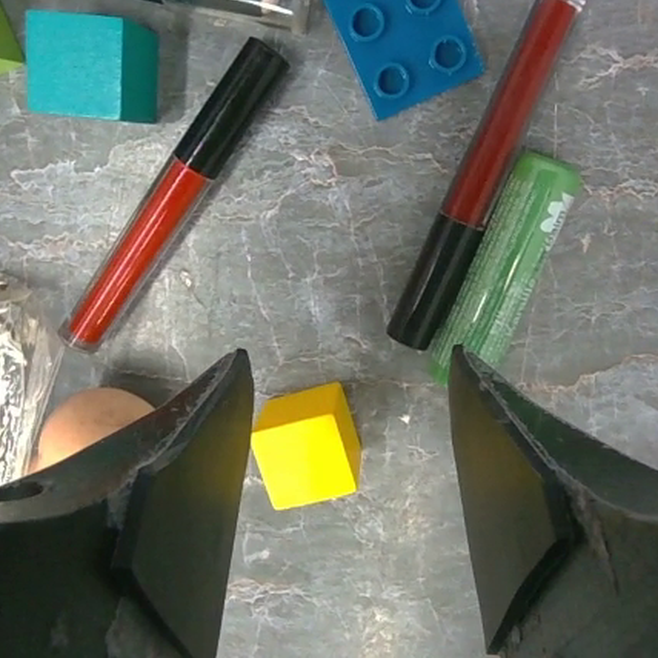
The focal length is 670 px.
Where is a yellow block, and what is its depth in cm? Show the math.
Pixel: (305, 445)
Edges: (291, 392), (321, 502)
Size in pixels = sqrt((321 - 291)^2 + (502 - 392)^2) = 114 px
Physical size ≈ 3.3 cm
Depth = focal length * physical size / size in pixels = 670 * 3.3 / 114 = 19.4 cm
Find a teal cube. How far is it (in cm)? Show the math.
Pixel: (93, 66)
Edges: (24, 60), (159, 72)
Size in pixels = sqrt((159 - 24)^2 + (72 - 60)^2) = 136 px
Physical size ≈ 3.4 cm
Depth = focal length * physical size / size in pixels = 670 * 3.4 / 136 = 16.8 cm
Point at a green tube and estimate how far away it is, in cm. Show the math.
Pixel: (506, 266)
Edges: (474, 259), (532, 287)
Size in pixels = sqrt((532 - 474)^2 + (287 - 259)^2) = 64 px
Physical size ≈ 1.7 cm
Depth = focal length * physical size / size in pixels = 670 * 1.7 / 64 = 17.8 cm
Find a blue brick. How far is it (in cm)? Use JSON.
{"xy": [385, 5], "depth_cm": 17.3}
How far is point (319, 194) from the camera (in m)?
0.194
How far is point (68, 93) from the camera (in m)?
0.167
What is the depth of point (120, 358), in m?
0.209
